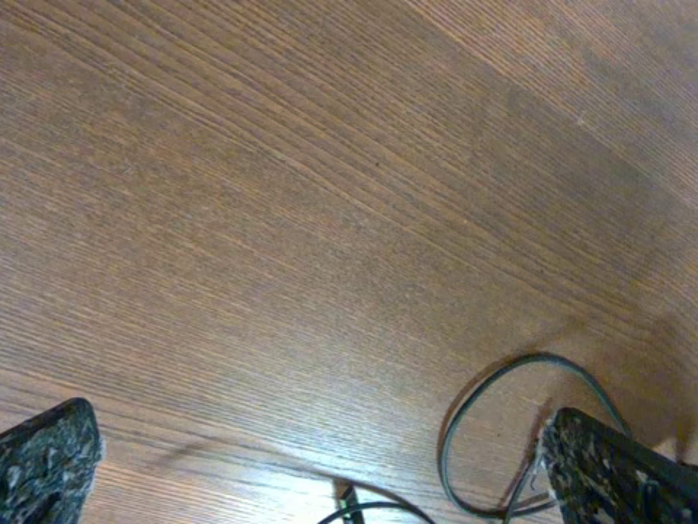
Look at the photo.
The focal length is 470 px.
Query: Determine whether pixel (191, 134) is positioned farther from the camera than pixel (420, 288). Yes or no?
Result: no
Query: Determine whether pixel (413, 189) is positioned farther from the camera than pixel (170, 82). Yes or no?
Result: yes
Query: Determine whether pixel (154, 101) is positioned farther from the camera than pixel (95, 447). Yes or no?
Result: yes
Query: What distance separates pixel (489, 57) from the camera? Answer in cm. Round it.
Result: 26 cm
